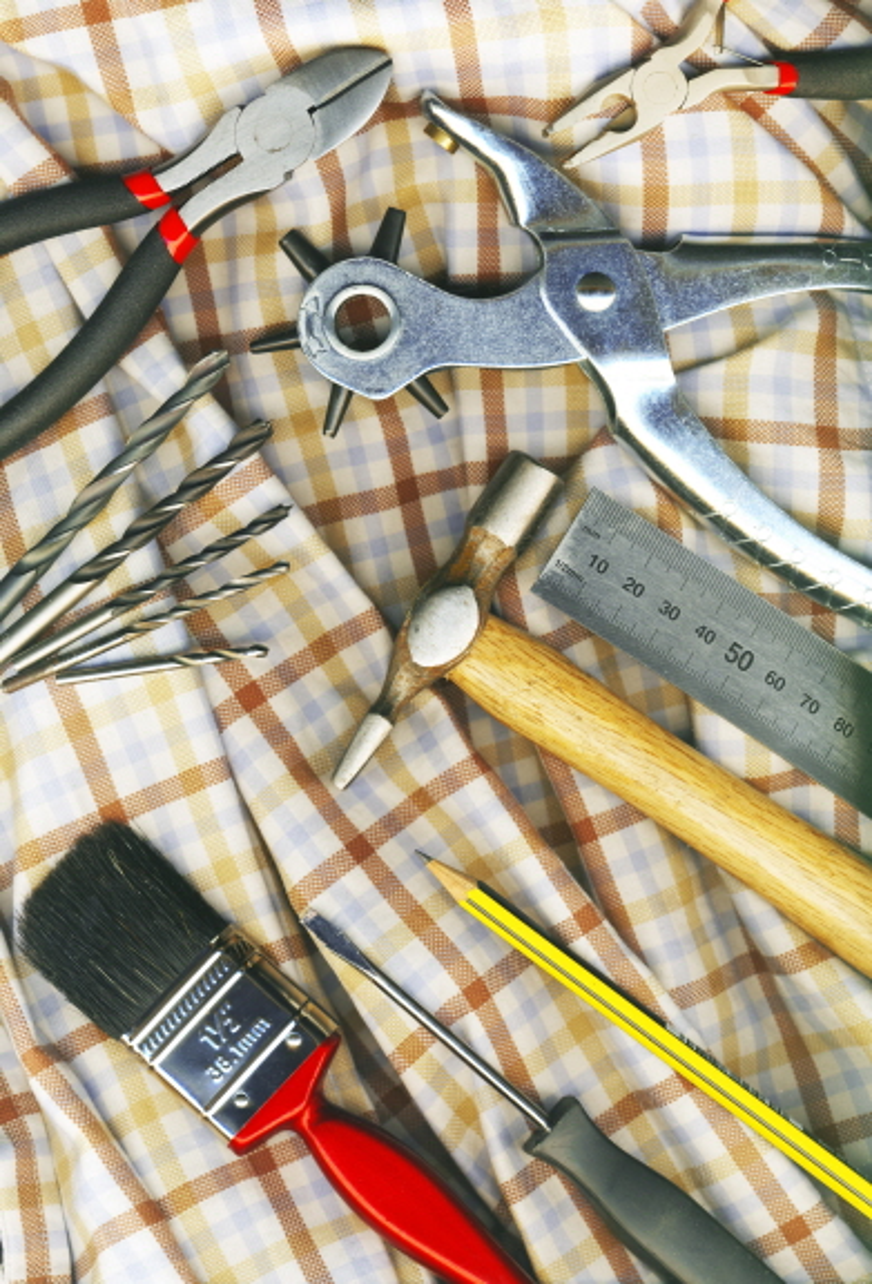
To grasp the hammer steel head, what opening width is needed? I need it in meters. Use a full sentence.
A grasp on the hammer steel head requires a jaw opening of about 0.016 m.
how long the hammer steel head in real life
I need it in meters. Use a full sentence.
The estimated length of the hammer steel head is 0.092 m.
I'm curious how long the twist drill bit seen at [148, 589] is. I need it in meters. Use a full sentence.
The longest measurement of the twist drill bit seen at [148, 589] is around 0.076 m.
